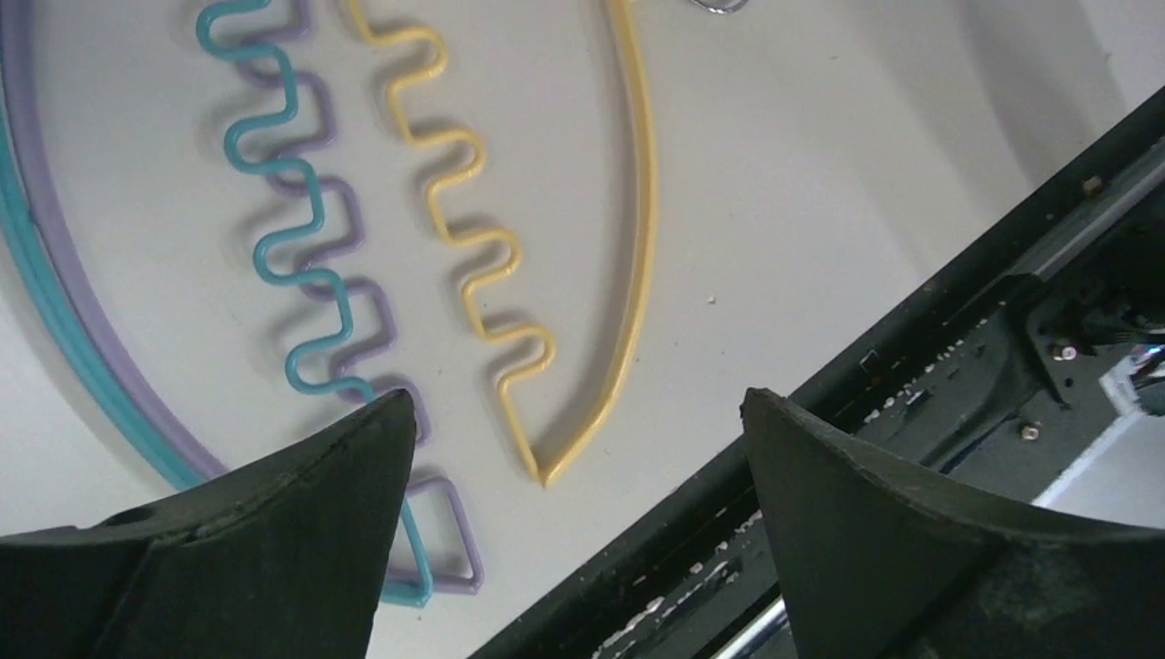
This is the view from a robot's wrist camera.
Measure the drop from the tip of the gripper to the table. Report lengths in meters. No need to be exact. 0.14
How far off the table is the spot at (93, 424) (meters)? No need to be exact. 0.00
